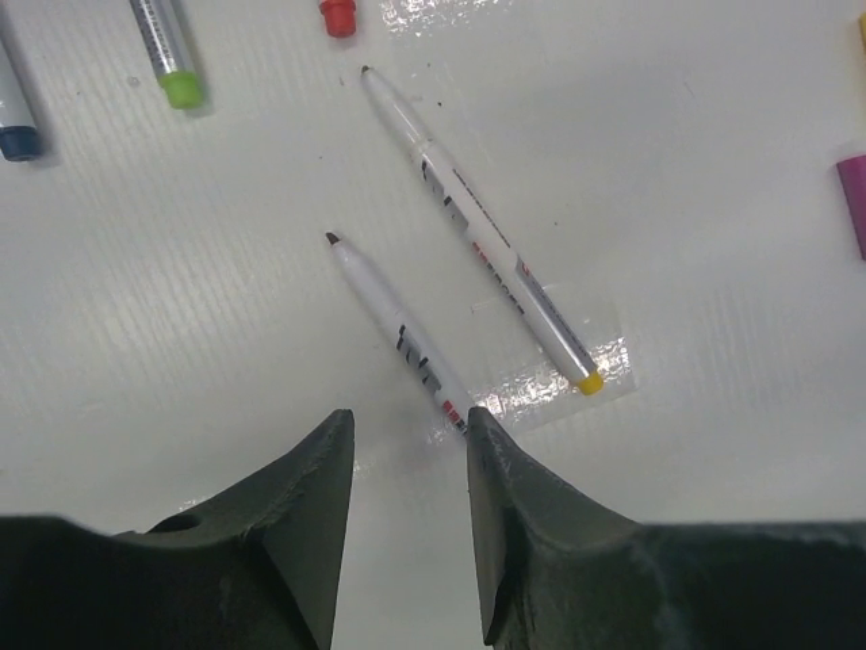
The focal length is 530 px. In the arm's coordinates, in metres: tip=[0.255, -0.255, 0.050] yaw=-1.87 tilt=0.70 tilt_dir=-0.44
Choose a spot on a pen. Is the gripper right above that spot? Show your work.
Pen: at (524, 291)
Going straight down, the gripper lands at: (402, 388)
Offset right in the picture ≈ 0.040 m
Offset up in the picture ≈ 0.033 m
Picture right, in the arm's axes = (cos(yaw), sin(yaw)) = (cos(-1.87), sin(-1.87)) = (-0.295, -0.956)
Picture up, in the arm's axes = (-sin(yaw), cos(yaw)) = (0.956, -0.295)
Move = offset right · picture right + offset up · picture up = 0.040 · (-0.295, -0.956) + 0.033 · (0.956, -0.295) = (0.020, -0.048) m
Goal = tip + move = (0.255, -0.255) + (0.020, -0.048) = (0.275, -0.303) m
Distance to move = √(0.020² + (-0.048)²) = 0.052 m
Lined up (within 0.02 m)? 0.052 ≥ 0.02, so no
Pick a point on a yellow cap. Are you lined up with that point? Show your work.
Yellow cap: at (593, 382)
Going straight down, the gripper lands at: (402, 388)
Offset right in the picture ≈ 0.066 m
Offset up in the picture ≈ 0.002 m
Picture right, in the arm's axes = (cos(yaw), sin(yaw)) = (cos(-1.87), sin(-1.87)) = (-0.295, -0.956)
Picture up, in the arm's axes = (-sin(yaw), cos(yaw)) = (0.956, -0.295)
Move = offset right · picture right + offset up · picture up = 0.066 · (-0.295, -0.956) + 0.002 · (0.956, -0.295) = (-0.018, -0.064) m
Goal = tip + move = (0.255, -0.255) + (-0.018, -0.064) = (0.237, -0.319) m
Distance to move = √((-0.018)² + (-0.064)²) = 0.066 m
Lined up (within 0.02 m)? 0.066 ≥ 0.02, so no
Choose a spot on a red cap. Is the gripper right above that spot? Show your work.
Red cap: at (341, 20)
Going straight down, the gripper lands at: (402, 388)
Offset right in the picture ≈ -0.018 m
Offset up in the picture ≈ 0.114 m
Picture right, in the arm's axes = (cos(yaw), sin(yaw)) = (cos(-1.87), sin(-1.87)) = (-0.295, -0.956)
Picture up, in the arm's axes = (-sin(yaw), cos(yaw)) = (0.956, -0.295)
Move = offset right · picture right + offset up · picture up = -0.018 · (-0.295, -0.956) + 0.114 · (0.956, -0.295) = (0.114, -0.016) m
Goal = tip + move = (0.255, -0.255) + (0.114, -0.016) = (0.369, -0.271) m
Distance to move = √(0.114² + (-0.016)²) = 0.115 m
Lined up (within 0.02 m)? 0.115 ≥ 0.02, so no
